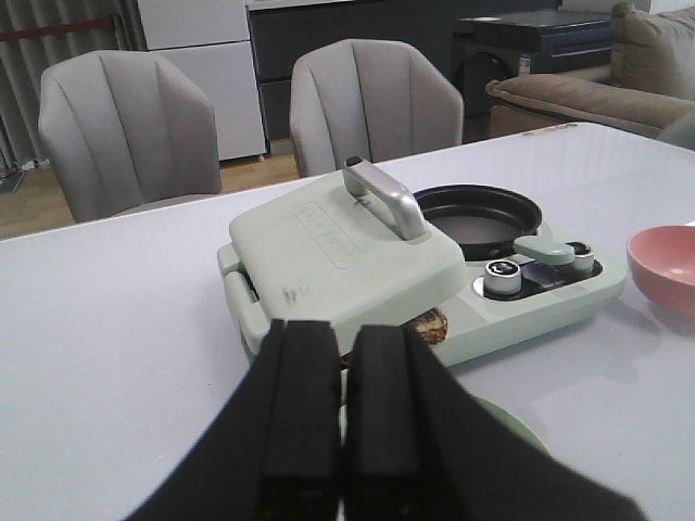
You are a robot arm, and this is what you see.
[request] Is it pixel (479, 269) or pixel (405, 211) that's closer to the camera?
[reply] Pixel (405, 211)
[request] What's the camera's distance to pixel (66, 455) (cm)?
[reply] About 43.6 cm
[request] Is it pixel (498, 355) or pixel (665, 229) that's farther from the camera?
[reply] Pixel (665, 229)
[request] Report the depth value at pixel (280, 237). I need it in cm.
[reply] About 52.8 cm
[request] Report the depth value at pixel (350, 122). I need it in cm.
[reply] About 147.1 cm
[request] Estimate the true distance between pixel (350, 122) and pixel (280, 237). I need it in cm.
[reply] About 99.7 cm
